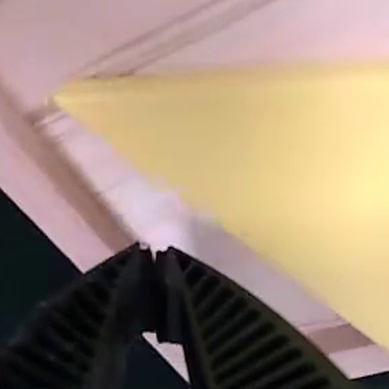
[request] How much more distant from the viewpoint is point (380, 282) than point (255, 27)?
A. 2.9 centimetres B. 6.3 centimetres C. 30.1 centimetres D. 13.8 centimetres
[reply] A.
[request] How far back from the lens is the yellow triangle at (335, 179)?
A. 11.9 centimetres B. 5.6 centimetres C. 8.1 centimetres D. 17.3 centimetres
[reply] A.
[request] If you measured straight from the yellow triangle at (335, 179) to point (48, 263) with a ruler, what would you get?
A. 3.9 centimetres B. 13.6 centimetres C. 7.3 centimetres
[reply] C.
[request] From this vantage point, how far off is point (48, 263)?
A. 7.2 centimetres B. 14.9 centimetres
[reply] B.
